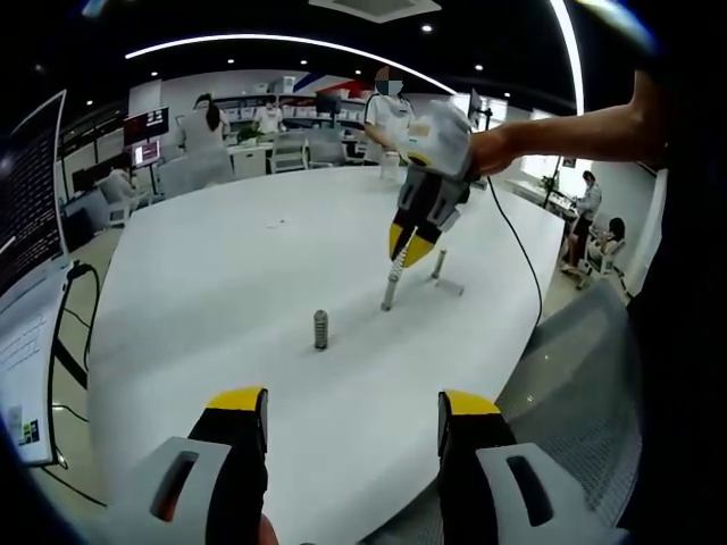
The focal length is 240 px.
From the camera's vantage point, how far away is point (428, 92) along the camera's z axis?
4.75 meters

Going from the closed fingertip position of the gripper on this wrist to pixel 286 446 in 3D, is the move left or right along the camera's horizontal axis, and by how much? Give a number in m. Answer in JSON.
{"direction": "left", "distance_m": 0.072}

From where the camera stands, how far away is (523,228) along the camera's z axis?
32.19 inches

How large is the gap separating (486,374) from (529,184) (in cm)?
463.6

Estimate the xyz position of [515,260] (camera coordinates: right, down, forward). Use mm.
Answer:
(430, -61, 554)

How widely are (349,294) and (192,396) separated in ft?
0.90

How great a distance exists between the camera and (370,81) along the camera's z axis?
4.77 meters

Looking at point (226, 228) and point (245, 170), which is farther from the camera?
point (245, 170)

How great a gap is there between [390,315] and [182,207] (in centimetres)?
82.5

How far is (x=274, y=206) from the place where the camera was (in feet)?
2.25

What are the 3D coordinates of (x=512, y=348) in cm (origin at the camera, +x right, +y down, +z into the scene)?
(24.3, 10.2, 31.0)

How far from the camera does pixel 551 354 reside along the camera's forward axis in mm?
294

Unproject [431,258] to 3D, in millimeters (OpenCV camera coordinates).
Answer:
(159, -53, 502)

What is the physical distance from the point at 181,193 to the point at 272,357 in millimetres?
1125

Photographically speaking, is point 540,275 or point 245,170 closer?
point 540,275

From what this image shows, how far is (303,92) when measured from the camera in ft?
14.77

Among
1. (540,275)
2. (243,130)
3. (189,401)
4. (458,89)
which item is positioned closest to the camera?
(189,401)

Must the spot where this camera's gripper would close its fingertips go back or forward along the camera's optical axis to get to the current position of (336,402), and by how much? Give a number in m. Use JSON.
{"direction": "forward", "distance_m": 0.120}

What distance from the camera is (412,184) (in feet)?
0.93

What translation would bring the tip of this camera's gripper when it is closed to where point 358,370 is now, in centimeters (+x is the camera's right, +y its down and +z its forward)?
(-0.2, 4.5, 15.6)

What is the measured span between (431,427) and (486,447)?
191 millimetres

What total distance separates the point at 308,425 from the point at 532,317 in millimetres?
427

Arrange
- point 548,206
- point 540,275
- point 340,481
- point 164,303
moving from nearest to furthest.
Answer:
point 340,481 < point 164,303 < point 540,275 < point 548,206

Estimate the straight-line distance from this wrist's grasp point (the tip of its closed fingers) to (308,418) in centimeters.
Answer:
13.9

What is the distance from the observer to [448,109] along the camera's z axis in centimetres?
18.1

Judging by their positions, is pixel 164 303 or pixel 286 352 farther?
pixel 164 303

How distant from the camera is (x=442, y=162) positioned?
8.50 inches
